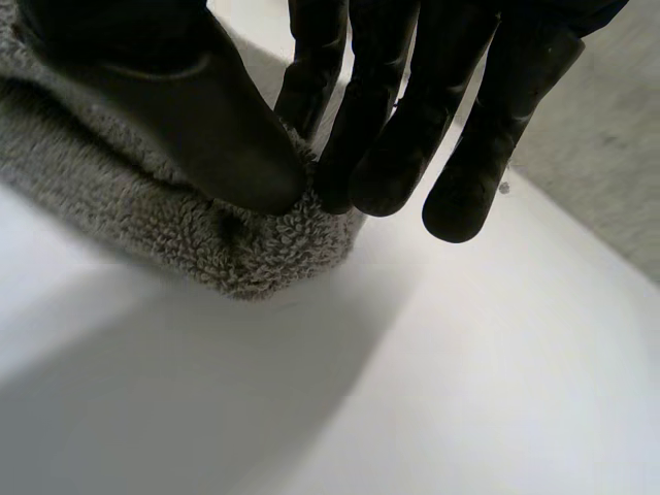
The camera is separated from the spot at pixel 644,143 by 524 millimetres.
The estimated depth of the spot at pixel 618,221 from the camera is 565 millimetres.
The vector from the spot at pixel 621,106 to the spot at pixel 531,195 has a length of 153 millimetres.
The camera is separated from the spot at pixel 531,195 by 569 millimetres.
